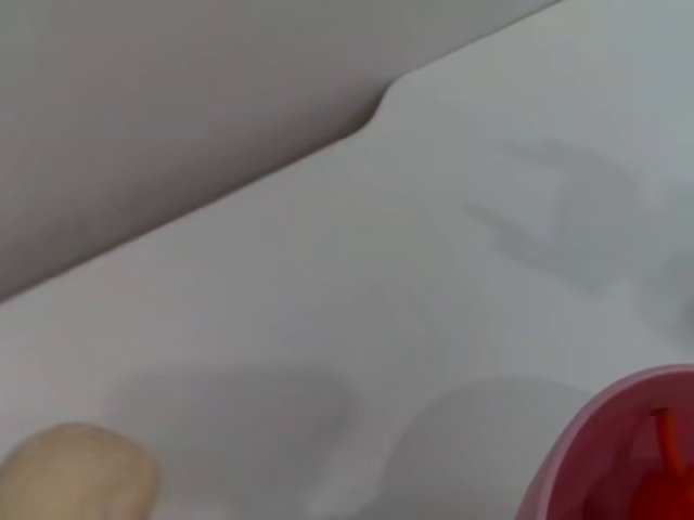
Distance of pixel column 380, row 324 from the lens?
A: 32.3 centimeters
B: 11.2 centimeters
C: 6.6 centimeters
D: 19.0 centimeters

A

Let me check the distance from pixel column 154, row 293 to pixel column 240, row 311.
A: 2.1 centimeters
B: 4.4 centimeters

B

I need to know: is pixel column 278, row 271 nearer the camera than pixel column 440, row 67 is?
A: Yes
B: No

A

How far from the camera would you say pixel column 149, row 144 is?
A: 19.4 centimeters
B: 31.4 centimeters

B

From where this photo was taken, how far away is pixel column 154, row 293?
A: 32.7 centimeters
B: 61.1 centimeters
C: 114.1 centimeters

A

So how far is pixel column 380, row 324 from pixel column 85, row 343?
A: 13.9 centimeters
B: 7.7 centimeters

A

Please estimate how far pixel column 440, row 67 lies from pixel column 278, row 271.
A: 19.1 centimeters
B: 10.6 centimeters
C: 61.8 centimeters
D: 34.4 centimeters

A

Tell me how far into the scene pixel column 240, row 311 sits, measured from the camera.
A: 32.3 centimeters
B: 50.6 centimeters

A

